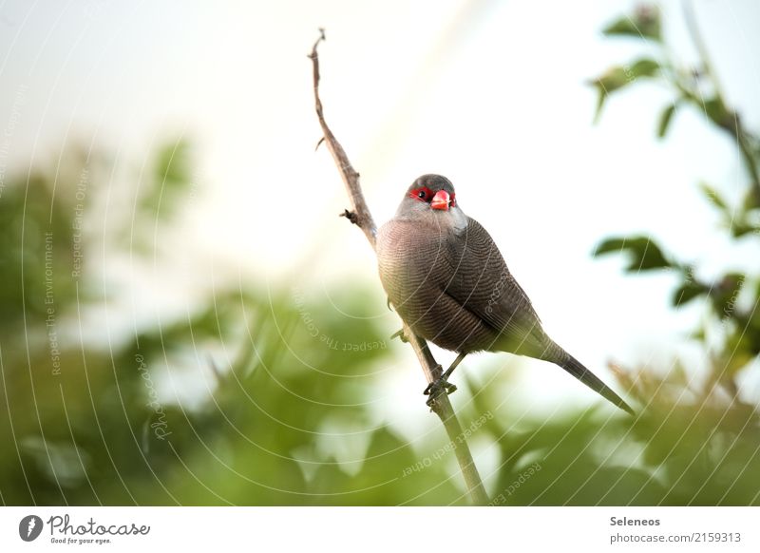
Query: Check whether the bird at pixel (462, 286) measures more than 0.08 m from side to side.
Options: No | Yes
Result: No
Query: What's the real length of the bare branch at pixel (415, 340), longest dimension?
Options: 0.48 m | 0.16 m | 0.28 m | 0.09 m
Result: 0.16 m
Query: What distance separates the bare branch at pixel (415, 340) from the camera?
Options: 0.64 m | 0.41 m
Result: 0.41 m
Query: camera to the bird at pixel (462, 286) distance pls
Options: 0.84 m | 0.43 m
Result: 0.43 m
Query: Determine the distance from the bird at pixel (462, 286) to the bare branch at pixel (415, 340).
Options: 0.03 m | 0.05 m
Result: 0.03 m
